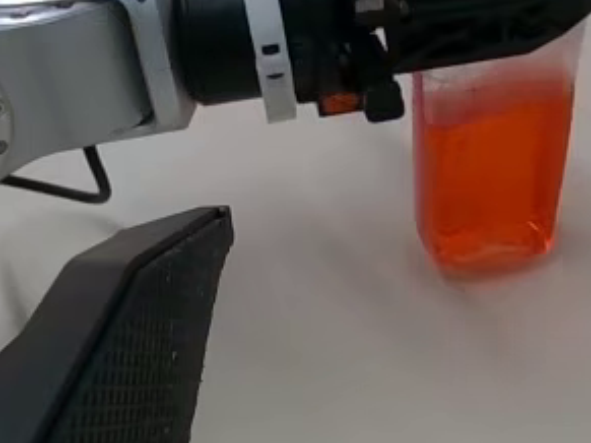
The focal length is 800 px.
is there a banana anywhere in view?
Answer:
No, there's no banana in view.
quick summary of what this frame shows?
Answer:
A grey and black robot arm is in front of a clear container of red-orange liquid on a pale surface, with a dark ridged gripper finger at the lower left.
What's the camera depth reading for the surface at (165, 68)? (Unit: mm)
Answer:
264
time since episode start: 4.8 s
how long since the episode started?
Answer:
It's been 4.8 s since the episode started.
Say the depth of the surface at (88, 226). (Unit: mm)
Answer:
382
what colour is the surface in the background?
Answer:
Whitish grey
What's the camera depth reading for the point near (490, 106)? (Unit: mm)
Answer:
281
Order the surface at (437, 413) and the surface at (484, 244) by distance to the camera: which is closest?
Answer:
surface at (437, 413)
